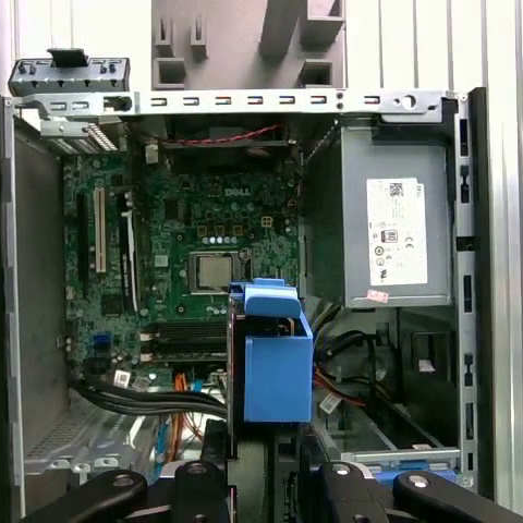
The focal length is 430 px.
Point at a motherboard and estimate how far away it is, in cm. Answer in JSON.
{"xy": [160, 239], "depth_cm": 44.8}
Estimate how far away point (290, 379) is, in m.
0.126
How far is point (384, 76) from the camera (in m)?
0.474
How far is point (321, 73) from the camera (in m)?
0.437
